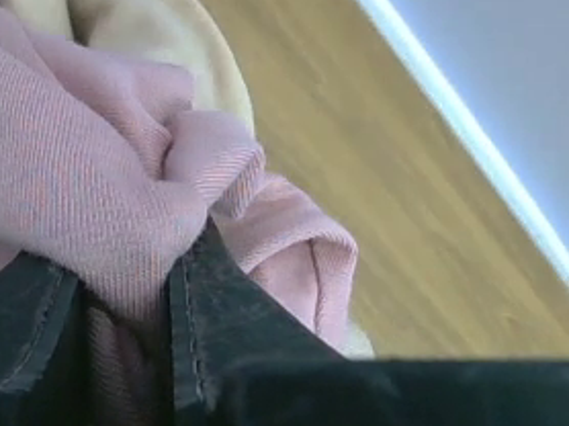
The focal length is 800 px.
Pick the farther one: the point at <37, 214> or the point at <537, 138>. Answer in a sentence. The point at <537, 138> is more distant.
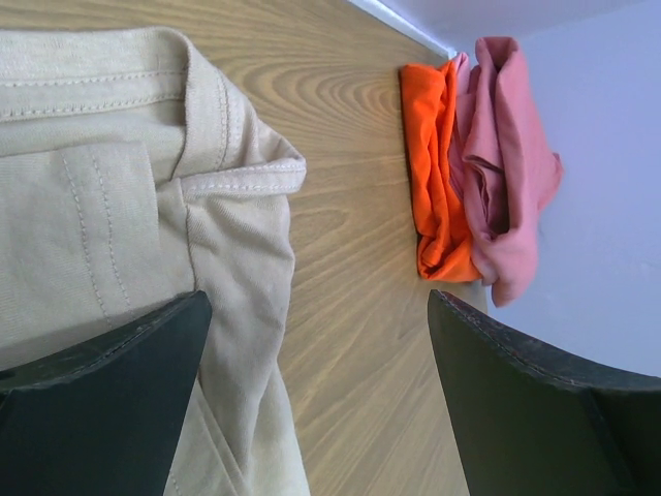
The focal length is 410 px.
Pick the farther one: the point at <35, 24> or the point at <287, 22>. Answer in a sentence. The point at <287, 22> is more distant.
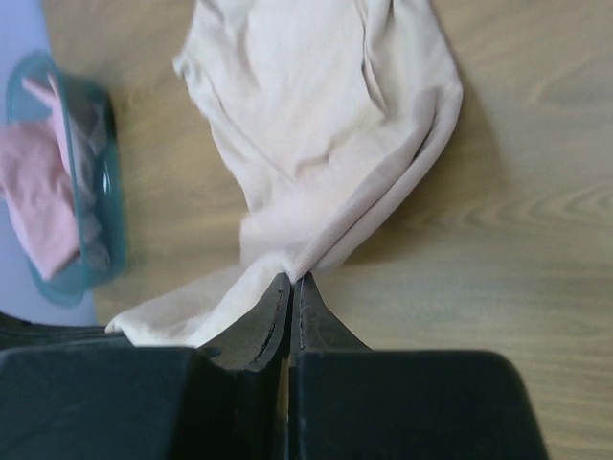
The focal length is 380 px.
Pick the farther one: the point at <509, 212> or the point at <275, 128>. Answer in a sentence. The point at <275, 128> is more distant.
